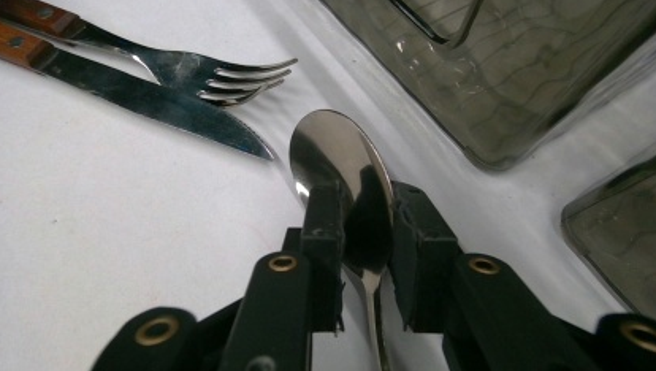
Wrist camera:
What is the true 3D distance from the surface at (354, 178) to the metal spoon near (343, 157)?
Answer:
0.6 centimetres
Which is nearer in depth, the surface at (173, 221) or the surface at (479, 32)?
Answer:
The surface at (479, 32)
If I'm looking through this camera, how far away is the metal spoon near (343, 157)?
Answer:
9.1 centimetres
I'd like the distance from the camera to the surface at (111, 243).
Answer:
11.3 centimetres
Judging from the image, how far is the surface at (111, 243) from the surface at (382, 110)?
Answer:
10.6 centimetres
